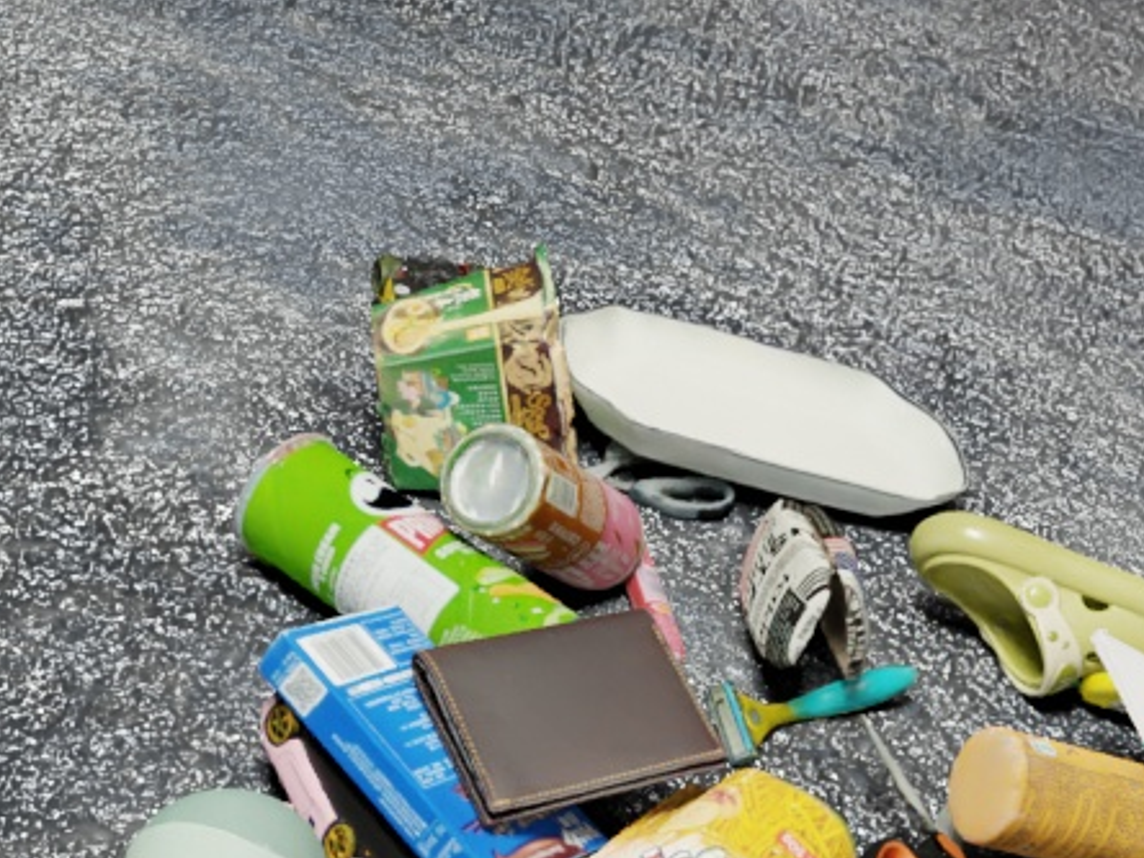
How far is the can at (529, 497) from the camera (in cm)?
122.1
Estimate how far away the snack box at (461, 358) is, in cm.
133.1
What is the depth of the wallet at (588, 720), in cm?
107.5
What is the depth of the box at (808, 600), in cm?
126.7
